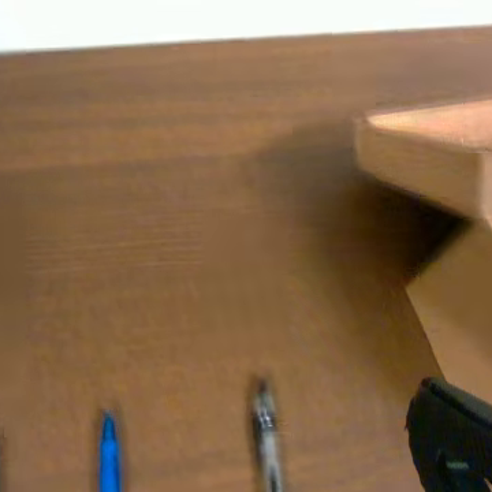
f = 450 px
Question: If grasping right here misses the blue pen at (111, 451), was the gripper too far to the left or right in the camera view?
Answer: Right.

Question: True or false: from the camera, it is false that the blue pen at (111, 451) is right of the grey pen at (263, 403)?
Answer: True.

